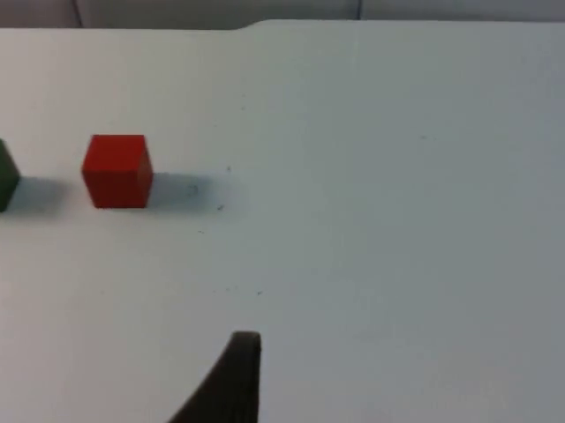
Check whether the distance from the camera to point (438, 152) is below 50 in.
yes
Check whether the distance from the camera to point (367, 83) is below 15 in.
no
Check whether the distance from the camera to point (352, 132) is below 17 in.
no
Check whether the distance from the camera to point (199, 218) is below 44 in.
yes
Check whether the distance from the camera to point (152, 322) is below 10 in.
no
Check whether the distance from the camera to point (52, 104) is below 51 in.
yes
